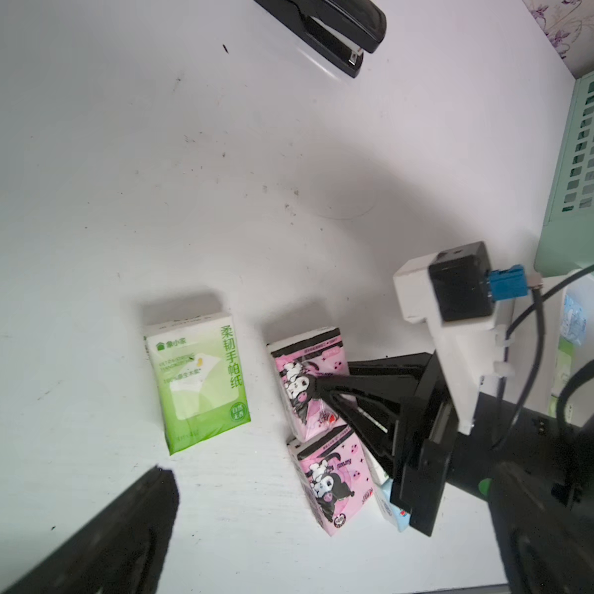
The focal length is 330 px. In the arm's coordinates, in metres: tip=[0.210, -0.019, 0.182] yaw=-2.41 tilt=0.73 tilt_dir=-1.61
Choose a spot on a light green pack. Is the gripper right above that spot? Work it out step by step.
Light green pack: pixel (190, 347)
Spot straight below the gripper: (217, 380)
Error right in the image ≈ -0.017 m
Error up in the image ≈ 0.022 m
Image right, in the arm's axes = (cos(yaw), sin(yaw)) = (cos(-2.41), sin(-2.41)) = (-0.744, -0.668)
Image up, in the arm's axes = (-sin(yaw), cos(yaw)) = (0.668, -0.744)
Move = error right × image right + error up × image up = -0.017 × (-0.744, -0.668) + 0.022 × (0.668, -0.744) = (0.027, -0.005) m
Goal = tip + move = (0.210, -0.019) + (0.027, -0.005) = (0.237, -0.024) m
Length of the move = √(0.027² + (-0.005)²) = 0.027 m
Lined up (within 0.02 m)? 0.027 ≥ 0.02, so no
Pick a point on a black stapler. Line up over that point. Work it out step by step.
Black stapler: pixel (319, 19)
Spot straight below the gripper: (217, 380)
Error right in the image ≈ 0.075 m
Error up in the image ≈ 0.258 m
Image right, in the arm's axes = (cos(yaw), sin(yaw)) = (cos(-2.41), sin(-2.41)) = (-0.744, -0.668)
Image up, in the arm's axes = (-sin(yaw), cos(yaw)) = (0.668, -0.744)
Move = error right × image right + error up × image up = 0.075 × (-0.744, -0.668) + 0.258 × (0.668, -0.744) = (0.117, -0.242) m
Goal = tip + move = (0.210, -0.019) + (0.117, -0.242) = (0.327, -0.261) m
Length of the move = √(0.117² + (-0.242)²) = 0.269 m
Already lined up (within 0.02 m)? 0.269 ≥ 0.02, so no
